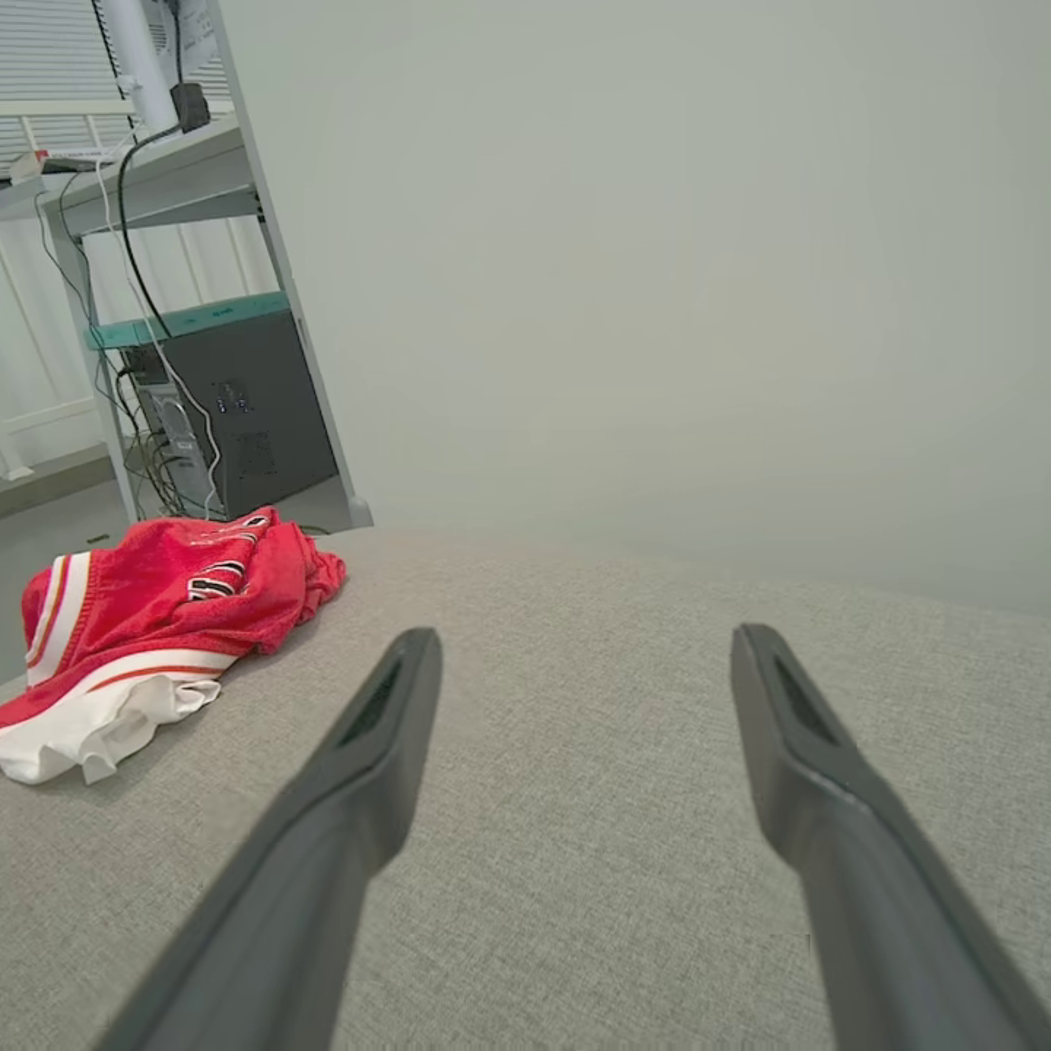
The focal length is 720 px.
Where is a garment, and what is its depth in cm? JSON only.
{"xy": [145, 626], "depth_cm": 38.0}
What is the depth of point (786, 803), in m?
0.08
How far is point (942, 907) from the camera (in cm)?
6.4
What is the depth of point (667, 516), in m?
0.79
